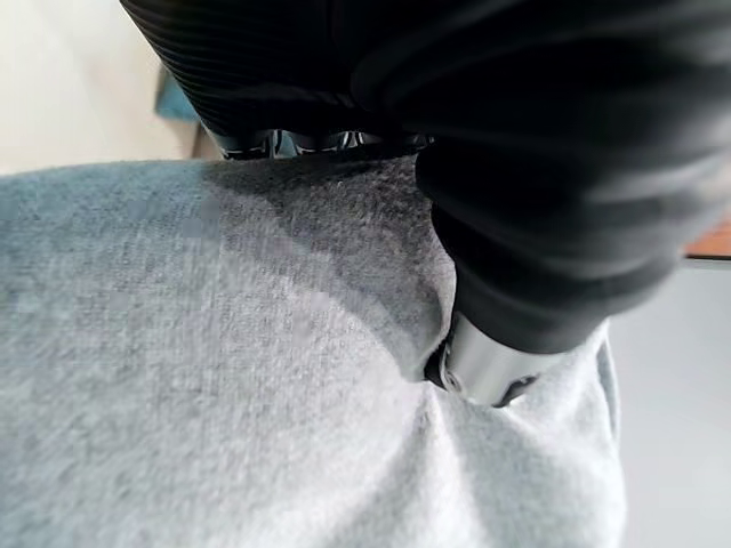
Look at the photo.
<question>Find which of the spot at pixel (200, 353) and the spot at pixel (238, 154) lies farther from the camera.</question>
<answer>The spot at pixel (238, 154).</answer>
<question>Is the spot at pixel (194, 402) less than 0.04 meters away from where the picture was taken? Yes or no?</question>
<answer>No.</answer>
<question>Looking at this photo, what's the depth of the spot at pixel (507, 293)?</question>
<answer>0.066 meters.</answer>
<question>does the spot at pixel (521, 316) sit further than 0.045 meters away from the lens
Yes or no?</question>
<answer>Yes.</answer>
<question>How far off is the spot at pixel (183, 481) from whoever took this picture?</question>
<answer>0.076 meters.</answer>
